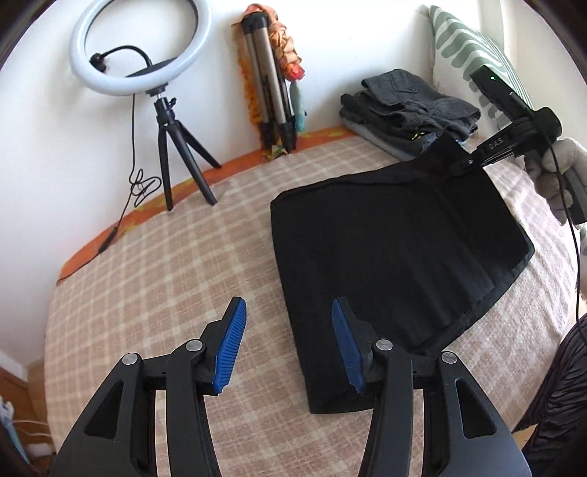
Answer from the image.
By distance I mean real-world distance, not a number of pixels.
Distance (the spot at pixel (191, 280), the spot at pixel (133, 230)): 0.22m.
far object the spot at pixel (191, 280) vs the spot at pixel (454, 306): The spot at pixel (191, 280).
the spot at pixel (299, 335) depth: 0.19m.
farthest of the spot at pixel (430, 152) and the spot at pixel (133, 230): The spot at pixel (133, 230).
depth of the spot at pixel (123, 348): 0.21m.
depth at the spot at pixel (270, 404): 0.16m.
